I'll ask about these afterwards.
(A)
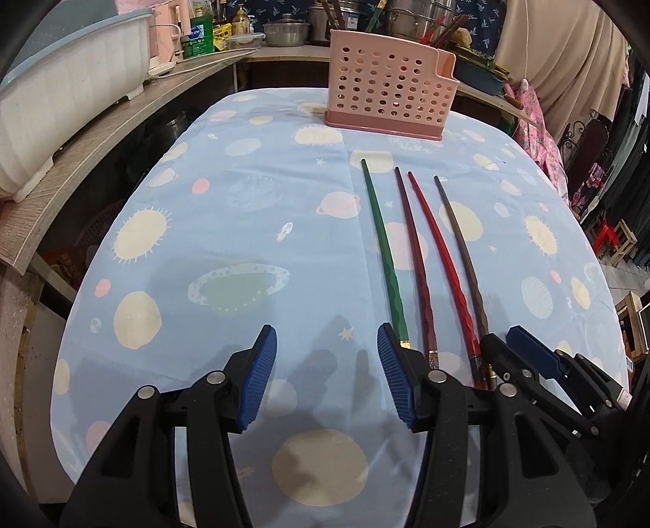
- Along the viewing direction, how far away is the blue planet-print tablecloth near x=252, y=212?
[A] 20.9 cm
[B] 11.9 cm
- A
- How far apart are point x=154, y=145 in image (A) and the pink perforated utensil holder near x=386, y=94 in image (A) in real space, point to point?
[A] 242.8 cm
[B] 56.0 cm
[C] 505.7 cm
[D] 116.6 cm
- B
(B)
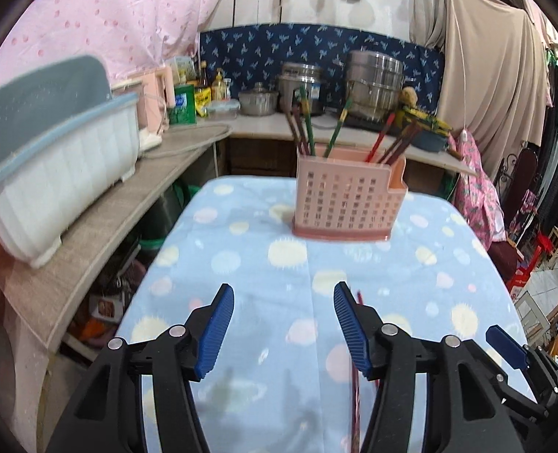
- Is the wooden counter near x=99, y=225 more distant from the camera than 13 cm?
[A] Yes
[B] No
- A
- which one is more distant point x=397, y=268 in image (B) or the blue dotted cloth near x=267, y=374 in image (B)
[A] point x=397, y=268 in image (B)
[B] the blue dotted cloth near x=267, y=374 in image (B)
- A
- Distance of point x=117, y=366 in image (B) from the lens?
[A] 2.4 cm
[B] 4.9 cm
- B
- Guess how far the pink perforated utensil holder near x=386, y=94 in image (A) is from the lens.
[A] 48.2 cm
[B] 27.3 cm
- B
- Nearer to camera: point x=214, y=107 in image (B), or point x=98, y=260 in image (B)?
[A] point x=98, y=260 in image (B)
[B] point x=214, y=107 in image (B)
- A
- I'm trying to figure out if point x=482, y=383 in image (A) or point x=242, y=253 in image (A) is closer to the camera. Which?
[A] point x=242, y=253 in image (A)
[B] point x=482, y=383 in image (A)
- B
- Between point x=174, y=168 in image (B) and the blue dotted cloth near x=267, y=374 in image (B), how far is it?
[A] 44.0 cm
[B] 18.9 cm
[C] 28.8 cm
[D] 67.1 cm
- A
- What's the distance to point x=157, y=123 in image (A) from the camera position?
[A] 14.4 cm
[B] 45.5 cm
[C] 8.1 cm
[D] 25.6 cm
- B
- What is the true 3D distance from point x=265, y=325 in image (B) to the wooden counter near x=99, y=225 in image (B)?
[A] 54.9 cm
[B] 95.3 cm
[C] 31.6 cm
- C
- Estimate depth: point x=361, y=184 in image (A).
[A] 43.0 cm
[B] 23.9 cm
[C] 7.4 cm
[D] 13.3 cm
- B
